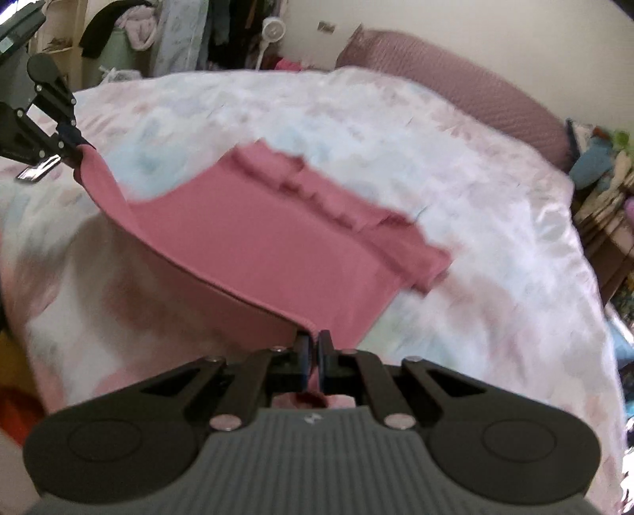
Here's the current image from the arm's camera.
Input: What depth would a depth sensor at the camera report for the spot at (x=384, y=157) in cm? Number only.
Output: 76.1
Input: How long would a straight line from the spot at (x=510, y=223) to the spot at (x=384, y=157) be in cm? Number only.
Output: 41.3
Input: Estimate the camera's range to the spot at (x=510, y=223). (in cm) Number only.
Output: 71.7
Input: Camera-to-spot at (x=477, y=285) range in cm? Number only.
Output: 46.0
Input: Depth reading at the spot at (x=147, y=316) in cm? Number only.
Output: 24.7
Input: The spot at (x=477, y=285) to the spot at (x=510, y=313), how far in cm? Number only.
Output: 8.0
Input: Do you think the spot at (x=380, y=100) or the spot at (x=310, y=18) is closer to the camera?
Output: spot at (x=380, y=100)
